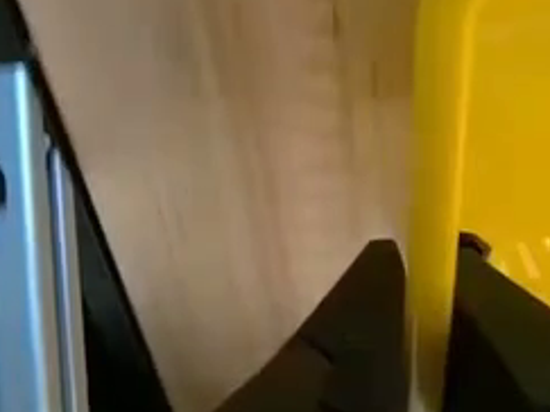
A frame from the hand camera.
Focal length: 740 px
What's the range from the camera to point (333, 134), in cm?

13.6 cm

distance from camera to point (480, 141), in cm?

13.4 cm

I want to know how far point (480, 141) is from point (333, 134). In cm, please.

2.8 cm

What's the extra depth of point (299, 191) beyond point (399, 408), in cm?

8.1 cm

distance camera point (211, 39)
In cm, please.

12.3 cm

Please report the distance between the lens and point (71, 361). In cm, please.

13.7 cm

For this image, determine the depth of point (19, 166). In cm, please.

12.7 cm

